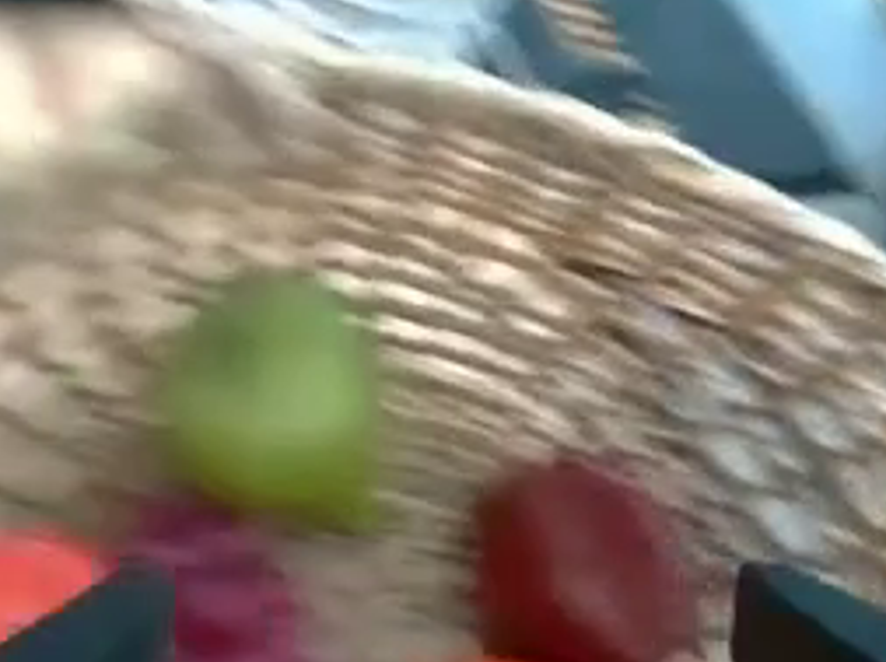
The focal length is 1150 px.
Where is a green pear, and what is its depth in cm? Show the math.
Location: (274, 404)
Endpoints: (266, 271), (266, 513)
Size in pixels = 513 - 271 = 242 px
Real size ~ 7.4 cm
Distance = focal length * real size / size in pixels = 1150 * 7.4 / 242 = 35.2 cm
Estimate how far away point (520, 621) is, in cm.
34.4
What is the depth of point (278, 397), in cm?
34.3
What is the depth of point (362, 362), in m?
0.35
